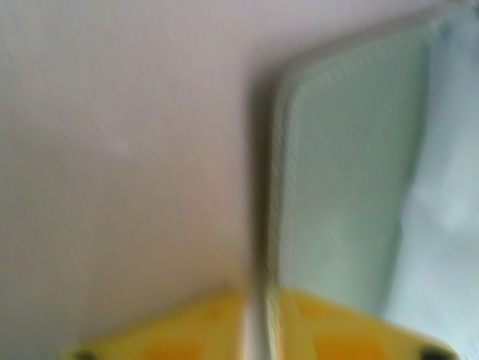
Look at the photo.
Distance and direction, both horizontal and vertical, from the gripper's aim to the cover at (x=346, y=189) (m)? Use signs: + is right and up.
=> (0.022, 0.019)
